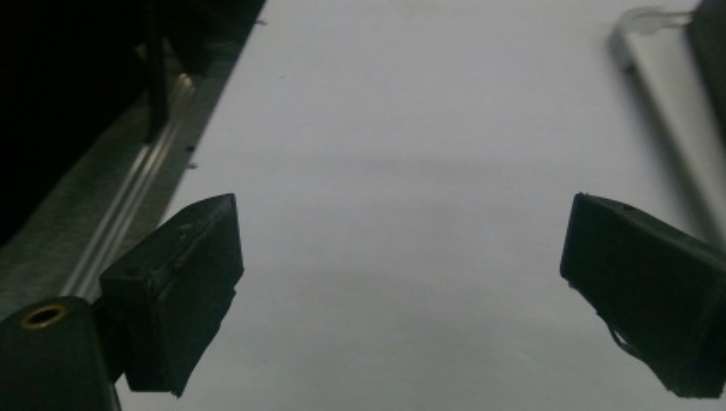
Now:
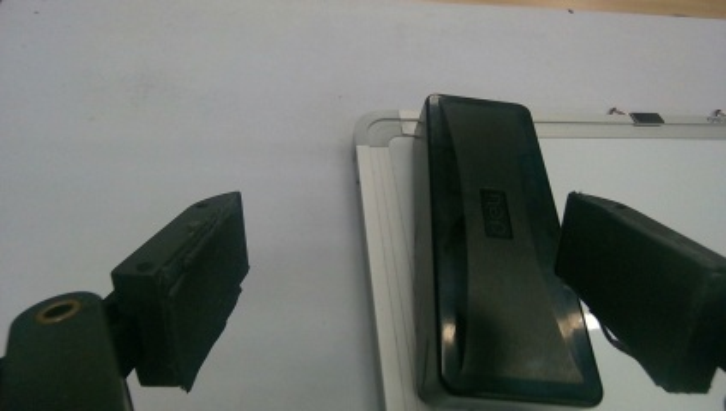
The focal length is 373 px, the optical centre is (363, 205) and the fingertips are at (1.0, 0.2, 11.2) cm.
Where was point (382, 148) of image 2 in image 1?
[650, 36]
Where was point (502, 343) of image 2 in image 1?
out of view
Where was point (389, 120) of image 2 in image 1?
[653, 15]
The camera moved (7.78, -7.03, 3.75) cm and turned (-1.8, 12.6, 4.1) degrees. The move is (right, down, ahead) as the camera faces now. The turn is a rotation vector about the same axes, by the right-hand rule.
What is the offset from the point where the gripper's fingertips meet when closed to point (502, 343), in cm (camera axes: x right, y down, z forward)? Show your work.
Match in image 1: out of view, so can't triangulate
Depth ≈ 11.8 cm
Right of the camera = (x - centre x) × depth / focal length = (502 - 363) × 11.8 / 373 = 4.4 cm
Down from the camera = (y - centre y) × depth / focal length = (343 - 205) × 11.8 / 373 = 4.4 cm
Offset = (right, down, depth) - fingertips = (4.4, 4.4, 11.8) - (1.0, 0.2, 11.2) = (3.4, 4.2, 0.6) cm
Is that point where the fingertips would close? no
